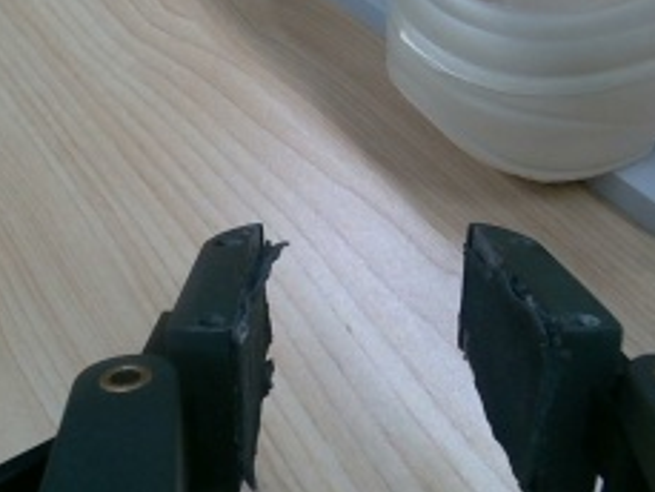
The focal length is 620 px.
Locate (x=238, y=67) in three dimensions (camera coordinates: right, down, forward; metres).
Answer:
(-0.034, -0.068, 0.237)

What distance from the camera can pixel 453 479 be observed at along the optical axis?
0.157 metres

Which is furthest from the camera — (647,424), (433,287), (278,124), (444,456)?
(278,124)

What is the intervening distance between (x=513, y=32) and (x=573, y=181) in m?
0.067

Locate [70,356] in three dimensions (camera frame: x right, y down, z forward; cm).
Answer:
(-7.9, 3.4, 18.9)

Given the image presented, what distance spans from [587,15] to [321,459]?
0.125 metres

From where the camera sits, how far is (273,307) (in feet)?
0.613

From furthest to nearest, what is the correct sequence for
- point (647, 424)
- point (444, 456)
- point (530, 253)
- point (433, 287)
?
point (433, 287) → point (444, 456) → point (530, 253) → point (647, 424)

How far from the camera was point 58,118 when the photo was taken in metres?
0.239

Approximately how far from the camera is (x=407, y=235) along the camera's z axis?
0.628ft

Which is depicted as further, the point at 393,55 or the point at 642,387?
the point at 393,55

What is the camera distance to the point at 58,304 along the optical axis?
199 mm

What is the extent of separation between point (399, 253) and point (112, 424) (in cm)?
13.5

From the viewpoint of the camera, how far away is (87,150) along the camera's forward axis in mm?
228

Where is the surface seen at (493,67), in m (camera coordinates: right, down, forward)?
(0.039, -0.042, 0.147)

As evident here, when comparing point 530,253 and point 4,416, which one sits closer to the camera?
point 530,253

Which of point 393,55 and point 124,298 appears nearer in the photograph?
point 393,55

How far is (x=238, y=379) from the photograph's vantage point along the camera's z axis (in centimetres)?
7.5

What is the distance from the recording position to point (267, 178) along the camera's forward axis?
0.210 meters

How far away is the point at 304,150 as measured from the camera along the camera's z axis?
213 mm

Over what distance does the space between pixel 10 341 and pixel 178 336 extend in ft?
0.487

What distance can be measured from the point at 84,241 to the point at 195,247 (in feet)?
0.133

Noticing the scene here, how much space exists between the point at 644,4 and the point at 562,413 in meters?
0.103
